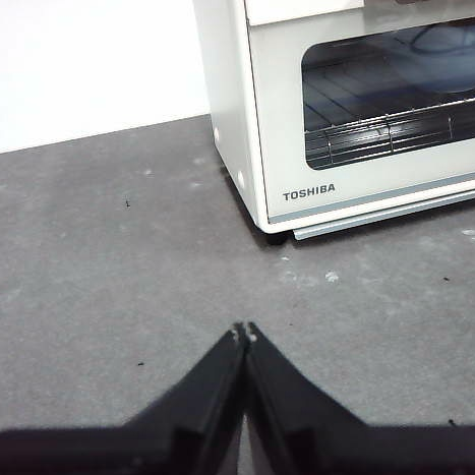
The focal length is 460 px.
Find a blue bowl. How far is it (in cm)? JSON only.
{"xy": [442, 58], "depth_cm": 32.4}
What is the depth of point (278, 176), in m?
0.341
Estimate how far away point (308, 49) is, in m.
0.297
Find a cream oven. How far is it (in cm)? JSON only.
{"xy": [440, 114], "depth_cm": 34.6}
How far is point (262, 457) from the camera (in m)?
0.094
